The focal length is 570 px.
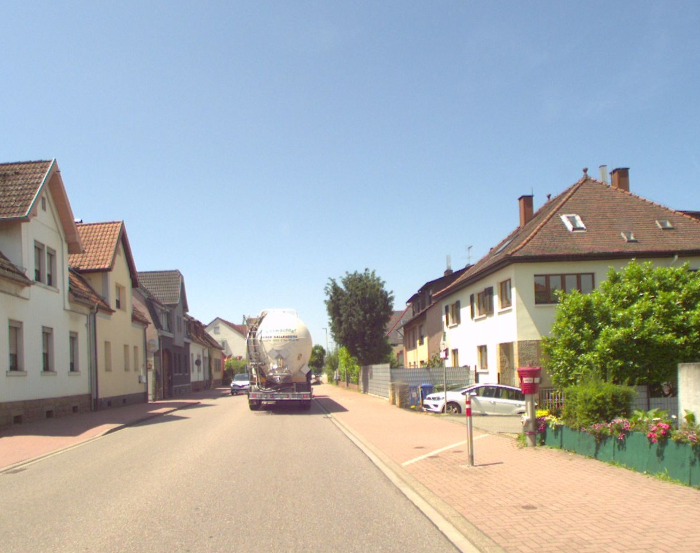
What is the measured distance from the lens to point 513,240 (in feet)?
103

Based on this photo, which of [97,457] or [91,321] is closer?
[97,457]

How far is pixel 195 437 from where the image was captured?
42.5 ft

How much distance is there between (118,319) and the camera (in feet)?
87.6

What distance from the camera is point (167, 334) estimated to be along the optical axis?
37516mm

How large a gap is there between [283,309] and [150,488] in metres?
14.2

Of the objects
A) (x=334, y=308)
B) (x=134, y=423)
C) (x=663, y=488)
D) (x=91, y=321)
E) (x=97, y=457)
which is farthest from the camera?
(x=334, y=308)

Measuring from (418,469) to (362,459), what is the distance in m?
1.45

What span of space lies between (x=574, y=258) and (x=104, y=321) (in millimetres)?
20562

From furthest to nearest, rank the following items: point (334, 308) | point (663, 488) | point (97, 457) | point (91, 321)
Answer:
point (334, 308) → point (91, 321) → point (97, 457) → point (663, 488)

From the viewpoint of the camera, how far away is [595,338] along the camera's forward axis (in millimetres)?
20543

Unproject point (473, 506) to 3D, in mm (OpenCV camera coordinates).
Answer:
(1313, 2438, 6010)

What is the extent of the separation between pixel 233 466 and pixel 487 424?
7.96 m

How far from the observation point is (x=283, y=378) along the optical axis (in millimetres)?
20214

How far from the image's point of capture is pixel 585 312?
20906mm

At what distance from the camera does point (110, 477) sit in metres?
8.09

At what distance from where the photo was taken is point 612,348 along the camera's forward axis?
18.9 meters

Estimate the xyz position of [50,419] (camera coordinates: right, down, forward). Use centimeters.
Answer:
(-1051, 486, 1834)

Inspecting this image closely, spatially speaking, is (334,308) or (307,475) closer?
(307,475)

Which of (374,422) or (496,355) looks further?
(496,355)

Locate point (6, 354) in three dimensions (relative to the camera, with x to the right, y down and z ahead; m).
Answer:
(-10.22, 2.20, 15.66)

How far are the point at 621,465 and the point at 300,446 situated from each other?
5718mm

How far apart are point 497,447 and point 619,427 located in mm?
2610
